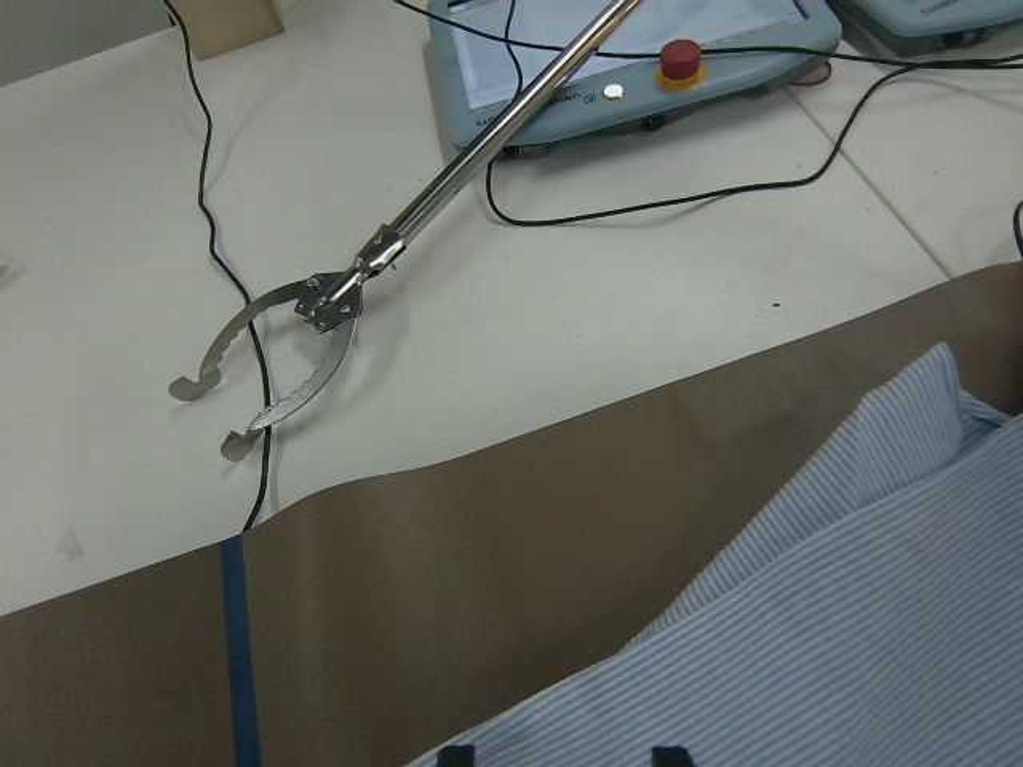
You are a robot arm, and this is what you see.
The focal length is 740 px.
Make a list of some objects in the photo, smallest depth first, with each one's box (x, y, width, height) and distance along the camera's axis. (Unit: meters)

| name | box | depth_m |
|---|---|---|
| blue striped cloth | [452, 347, 571, 420] | 0.231 |
| brown cardboard box | [0, 264, 1023, 503] | 0.286 |
| metal grabber tool | [169, 0, 470, 460] | 0.490 |

